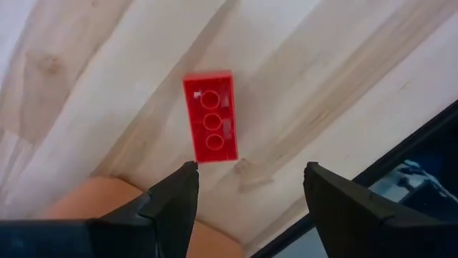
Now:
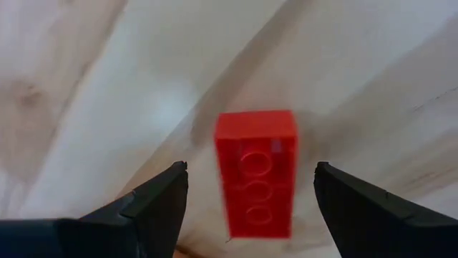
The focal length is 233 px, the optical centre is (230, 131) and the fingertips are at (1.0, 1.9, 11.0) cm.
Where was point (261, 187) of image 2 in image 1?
[214, 118]
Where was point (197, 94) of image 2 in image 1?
[172, 63]
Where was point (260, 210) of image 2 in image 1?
[215, 137]
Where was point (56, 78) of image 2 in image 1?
[75, 53]
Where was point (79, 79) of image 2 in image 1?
[92, 55]
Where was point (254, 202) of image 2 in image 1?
[211, 130]
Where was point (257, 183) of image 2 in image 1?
[212, 115]
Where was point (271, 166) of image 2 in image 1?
[220, 101]
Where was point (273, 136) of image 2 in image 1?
[220, 77]
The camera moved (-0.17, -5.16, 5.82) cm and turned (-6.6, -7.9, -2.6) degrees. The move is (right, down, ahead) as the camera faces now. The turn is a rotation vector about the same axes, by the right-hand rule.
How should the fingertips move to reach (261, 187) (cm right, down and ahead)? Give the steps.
Match in image 1: (214, 118)
Lens distortion: small
Corrected for the turn = (214, 118) rotated by (6.6, 7.9, 2.6) degrees = (247, 91)
Disparity in y = 91 - 187 = -96 px
Pixels from centre = 91 - 131 = -40 px
Depth = (focal length · move down - pixels from centre · move ahead) / disparity = (233 · (-5.16) - (-40) · 5.82) / (-96) = (-1202.28 - (-232.8)) / (-96) = -969.48 / (-96) = 10.1 cm
Right of the camera = (x - centre x) · depth / focal length = (261 - 230) · 10.1 / 233 = 1.3 cm
Down from the camera = (y - centre y) · depth / focal length = (187 - 131) · 10.1 / 233 = 2.4 cm
From the fingertips = (right, down, depth) - fingertips = (1.3, 2.4, 10.1) - (1.0, 1.9, 11.0) = (0.3, 0.5, -0.9) cm
Between the fingers? yes
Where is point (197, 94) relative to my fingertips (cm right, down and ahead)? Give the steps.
Match in image 1: (172, 63)
Lens distortion: small
Corrected for the turn = (172, 63) rotated by (6.6, 7.9, 2.6) degrees = (207, 33)
Disparity in y = 33 - 94 = -61 px
Pixels from centre = 33 - 131 = -98 px
Depth = (focal length · move down - pixels from centre · move ahead) / disparity = (233 · (-5.16) - (-98) · 5.82) / (-61) = (-1202.28 - (-570.36)) / (-61) = -631.92 / (-61) = 10.4 cm
Right of the camera = (x - centre x) · depth / focal length = (197 - 230) · 10.4 / 233 = -1.5 cm
Down from the camera = (y - centre y) · depth / focal length = (94 - 131) · 10.4 / 233 = -1.7 cm
From the fingertips = (right, down, depth) - fingertips = (-1.5, -1.7, 10.4) - (1.0, 1.9, 11.0) = (-2.5, -3.6, -0.6) cm
Between the fingers? no
